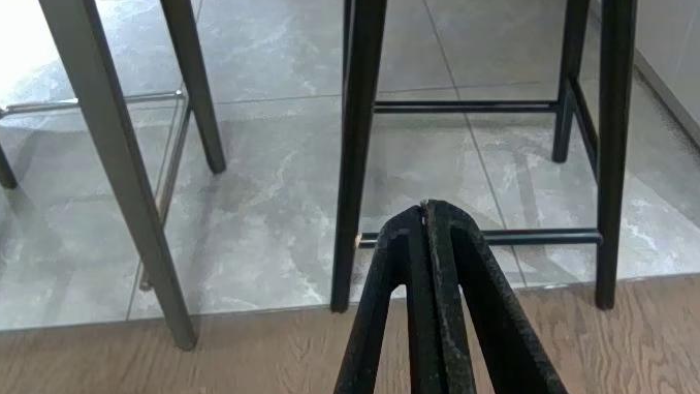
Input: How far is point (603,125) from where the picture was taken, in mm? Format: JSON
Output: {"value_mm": 820}
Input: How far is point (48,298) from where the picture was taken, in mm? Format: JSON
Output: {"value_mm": 1047}
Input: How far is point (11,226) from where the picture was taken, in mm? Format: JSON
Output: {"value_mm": 1185}
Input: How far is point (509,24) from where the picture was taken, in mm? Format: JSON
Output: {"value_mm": 1725}
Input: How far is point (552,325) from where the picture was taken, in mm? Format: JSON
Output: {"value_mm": 953}
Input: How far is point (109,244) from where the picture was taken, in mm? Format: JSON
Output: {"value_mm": 1139}
